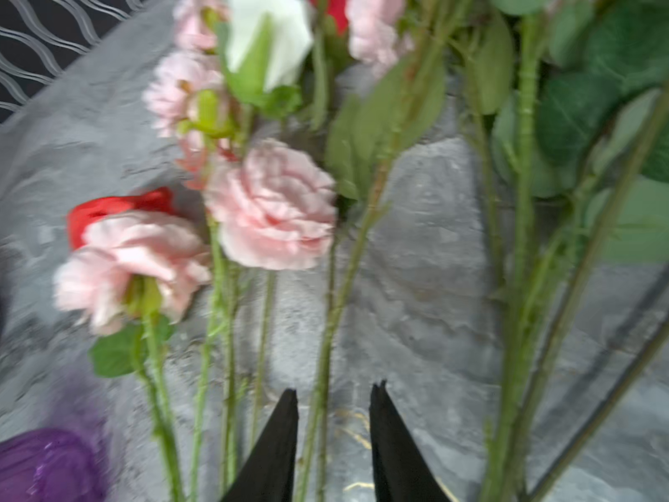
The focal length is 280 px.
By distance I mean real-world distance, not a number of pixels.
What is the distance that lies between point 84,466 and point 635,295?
36.4cm

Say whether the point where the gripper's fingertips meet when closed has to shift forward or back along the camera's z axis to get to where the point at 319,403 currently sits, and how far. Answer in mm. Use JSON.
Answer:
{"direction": "forward", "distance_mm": 70}

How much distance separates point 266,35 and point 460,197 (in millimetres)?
132

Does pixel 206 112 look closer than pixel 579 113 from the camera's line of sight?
No

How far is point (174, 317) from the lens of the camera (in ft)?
0.570

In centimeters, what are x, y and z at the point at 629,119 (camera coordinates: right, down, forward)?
(10.9, -4.5, 10.2)

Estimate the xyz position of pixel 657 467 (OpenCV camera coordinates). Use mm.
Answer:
(133, 83, 116)

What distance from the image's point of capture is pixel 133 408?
219mm

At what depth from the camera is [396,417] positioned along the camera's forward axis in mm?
79

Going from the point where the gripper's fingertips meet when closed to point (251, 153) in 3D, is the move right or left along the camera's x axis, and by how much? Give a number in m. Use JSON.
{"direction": "left", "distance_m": 0.043}

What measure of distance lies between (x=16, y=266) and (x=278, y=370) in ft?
1.218

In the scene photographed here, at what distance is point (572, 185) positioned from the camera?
116 millimetres

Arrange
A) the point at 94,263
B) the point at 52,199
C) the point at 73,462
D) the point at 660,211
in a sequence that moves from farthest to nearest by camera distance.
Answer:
the point at 52,199, the point at 73,462, the point at 94,263, the point at 660,211

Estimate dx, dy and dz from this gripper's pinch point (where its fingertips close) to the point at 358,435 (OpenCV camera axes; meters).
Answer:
(0.012, 0.046, 0.061)

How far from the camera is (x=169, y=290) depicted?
163 mm

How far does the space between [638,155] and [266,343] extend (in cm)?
19.8

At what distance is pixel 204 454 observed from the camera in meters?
0.188

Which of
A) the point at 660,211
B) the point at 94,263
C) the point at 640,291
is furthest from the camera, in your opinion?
the point at 94,263

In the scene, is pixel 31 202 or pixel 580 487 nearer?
pixel 580 487

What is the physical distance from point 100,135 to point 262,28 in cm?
28.8

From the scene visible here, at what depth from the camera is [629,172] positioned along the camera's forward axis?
10.2cm

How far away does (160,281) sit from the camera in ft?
0.528

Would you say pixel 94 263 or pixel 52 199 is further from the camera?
pixel 52 199

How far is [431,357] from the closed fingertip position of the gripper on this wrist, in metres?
0.075

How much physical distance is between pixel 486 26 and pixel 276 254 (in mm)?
151

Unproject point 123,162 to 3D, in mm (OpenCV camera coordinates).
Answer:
(-219, -86, 290)

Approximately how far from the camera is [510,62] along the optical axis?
5.31 inches
